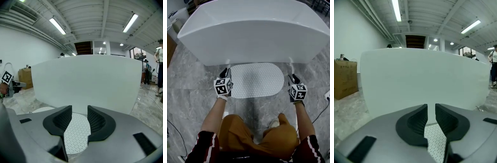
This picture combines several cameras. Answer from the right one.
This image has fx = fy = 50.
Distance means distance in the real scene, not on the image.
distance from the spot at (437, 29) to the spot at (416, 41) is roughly five feet
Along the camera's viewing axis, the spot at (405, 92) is one foot out.
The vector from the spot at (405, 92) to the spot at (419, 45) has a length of fourteen feet.
